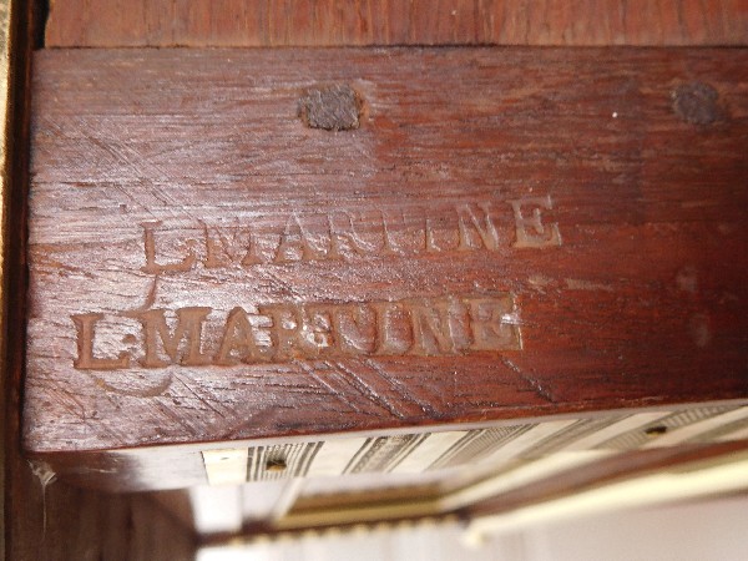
Q: If you stretched a string from the stamped maker's mark at (301, 330) straight to the carved letter at (173, 340), how long would it be in centimetres? Leave out the unit.
A: 1.1
Q: Depth of the stamped maker's mark at (301, 330) from the viewer in centimetres? Leave out the unit.
A: 9.7
Q: Estimate the distance between the camera and the carved letter at (173, 340). Report lengths in centimetres. Leave out the unit.
A: 9.6
Q: What depth would a depth sensor at the camera report for point (508, 114) in centimetres? Leave out the unit.
A: 10.4
Q: Range to point (633, 286) in centimetres? Leave out the unit.
A: 10.1
